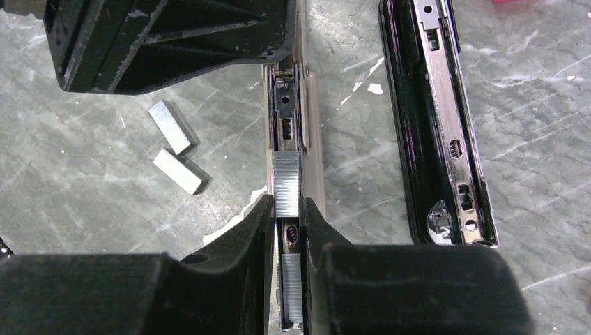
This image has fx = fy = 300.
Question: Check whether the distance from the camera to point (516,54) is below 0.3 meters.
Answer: Yes.

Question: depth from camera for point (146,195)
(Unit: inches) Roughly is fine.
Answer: The camera is 8 inches from point (146,195).

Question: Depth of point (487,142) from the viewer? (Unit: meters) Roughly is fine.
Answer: Looks like 0.17 meters.

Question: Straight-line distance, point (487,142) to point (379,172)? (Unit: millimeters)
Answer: It comes to 63 millimeters.

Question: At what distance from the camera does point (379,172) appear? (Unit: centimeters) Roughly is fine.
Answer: Depth: 18 centimeters.

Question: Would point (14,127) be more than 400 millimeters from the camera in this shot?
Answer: No.

